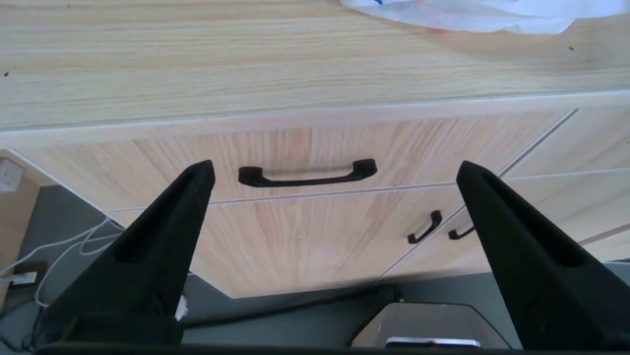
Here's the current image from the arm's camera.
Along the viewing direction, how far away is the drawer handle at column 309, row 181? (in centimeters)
Roughly 29.6 cm.

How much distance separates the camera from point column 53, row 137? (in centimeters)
Close to 22.5 cm.

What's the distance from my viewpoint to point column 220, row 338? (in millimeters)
Roughly 953 mm from the viewpoint.

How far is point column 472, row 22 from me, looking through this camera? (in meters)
Maybe 0.252 m.

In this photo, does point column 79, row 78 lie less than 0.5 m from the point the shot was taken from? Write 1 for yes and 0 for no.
1

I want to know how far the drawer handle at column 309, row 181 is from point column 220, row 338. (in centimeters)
~84.6 cm

